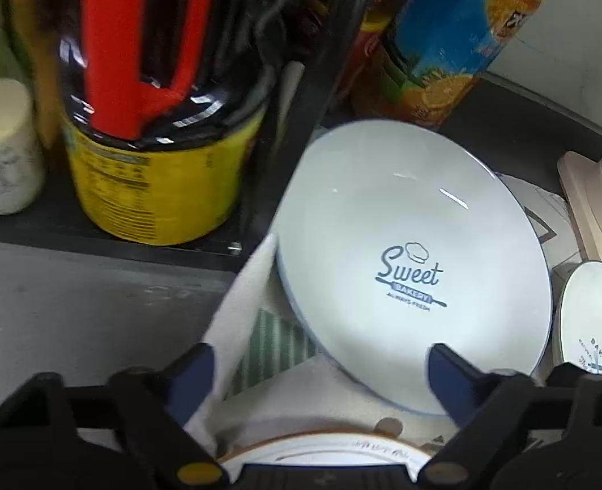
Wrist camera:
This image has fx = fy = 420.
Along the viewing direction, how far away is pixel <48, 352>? 0.189 m
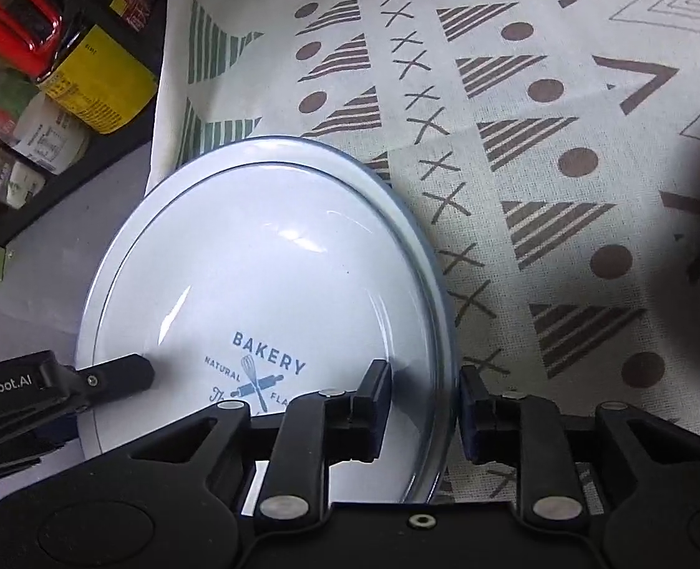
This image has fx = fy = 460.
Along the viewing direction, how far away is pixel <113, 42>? 0.237 m
